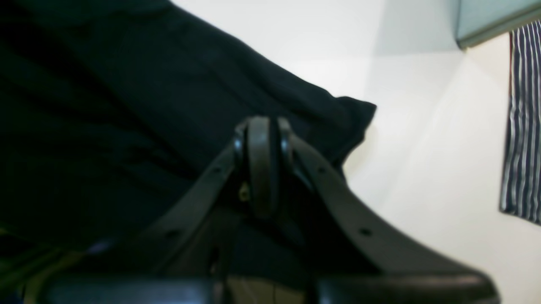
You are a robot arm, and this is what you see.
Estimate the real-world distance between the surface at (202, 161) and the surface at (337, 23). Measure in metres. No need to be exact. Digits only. 0.22
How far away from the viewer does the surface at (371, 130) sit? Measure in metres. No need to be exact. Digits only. 0.27
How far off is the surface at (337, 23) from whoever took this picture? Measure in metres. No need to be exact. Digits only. 0.27
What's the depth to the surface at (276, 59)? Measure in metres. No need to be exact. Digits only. 0.24
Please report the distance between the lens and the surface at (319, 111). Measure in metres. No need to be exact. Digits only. 0.23
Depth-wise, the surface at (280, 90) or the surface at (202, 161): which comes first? surface at (202, 161)
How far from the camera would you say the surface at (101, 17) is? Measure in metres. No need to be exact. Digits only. 0.19
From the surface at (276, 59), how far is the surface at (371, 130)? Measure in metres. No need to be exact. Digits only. 0.14
